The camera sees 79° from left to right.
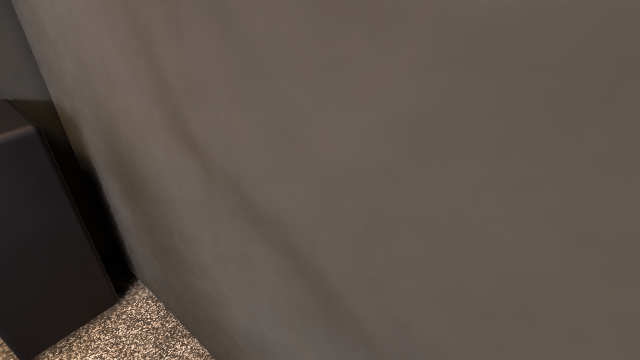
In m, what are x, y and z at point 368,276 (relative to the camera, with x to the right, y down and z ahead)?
(0.060, 0.120, 0.483)

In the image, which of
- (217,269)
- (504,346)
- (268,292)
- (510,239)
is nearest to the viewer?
(510,239)

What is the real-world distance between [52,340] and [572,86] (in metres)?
1.462

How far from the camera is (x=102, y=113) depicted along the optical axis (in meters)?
0.868

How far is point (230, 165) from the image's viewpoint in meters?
0.588

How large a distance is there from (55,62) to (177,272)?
0.594m

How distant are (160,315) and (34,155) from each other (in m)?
0.653

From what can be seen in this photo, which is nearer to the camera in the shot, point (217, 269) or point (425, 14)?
point (425, 14)

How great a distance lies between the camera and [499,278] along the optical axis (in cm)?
35.3

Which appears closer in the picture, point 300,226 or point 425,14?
point 425,14

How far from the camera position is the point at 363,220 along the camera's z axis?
0.441m

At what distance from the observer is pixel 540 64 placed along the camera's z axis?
0.254m

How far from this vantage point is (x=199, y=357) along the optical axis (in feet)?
3.927

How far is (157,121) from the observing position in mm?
692

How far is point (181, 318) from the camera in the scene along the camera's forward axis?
1250 millimetres

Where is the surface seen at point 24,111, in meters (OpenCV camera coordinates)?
(-0.803, -0.186, 1.058)

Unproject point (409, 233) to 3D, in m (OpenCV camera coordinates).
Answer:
(0.093, 0.055, 0.402)

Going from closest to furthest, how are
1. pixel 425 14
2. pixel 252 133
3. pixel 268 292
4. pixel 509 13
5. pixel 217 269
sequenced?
pixel 509 13 < pixel 425 14 < pixel 252 133 < pixel 268 292 < pixel 217 269

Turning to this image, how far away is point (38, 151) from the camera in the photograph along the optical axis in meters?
0.932

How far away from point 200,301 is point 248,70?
755 mm

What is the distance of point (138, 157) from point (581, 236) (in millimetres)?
811

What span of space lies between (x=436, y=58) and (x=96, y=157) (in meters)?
1.036

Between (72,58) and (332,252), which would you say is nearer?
(332,252)
